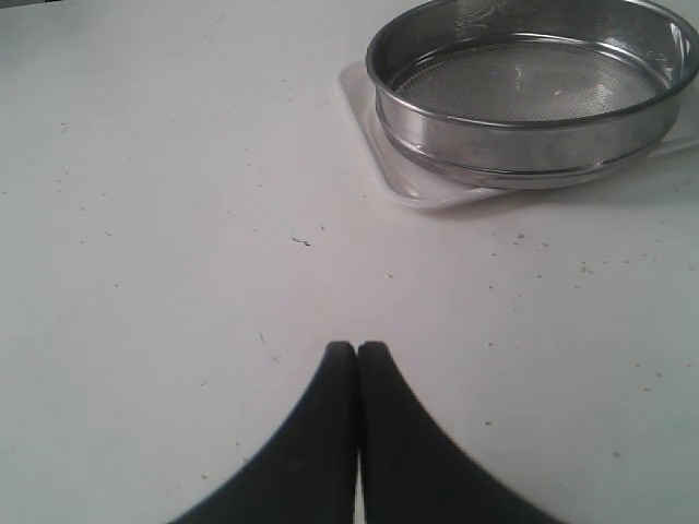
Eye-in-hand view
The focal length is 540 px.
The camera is 22.5 centimetres above the table.
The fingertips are 11.9 centimetres off the table.
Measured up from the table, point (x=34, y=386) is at 0.0 centimetres.
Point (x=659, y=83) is 2.2 centimetres above the table.
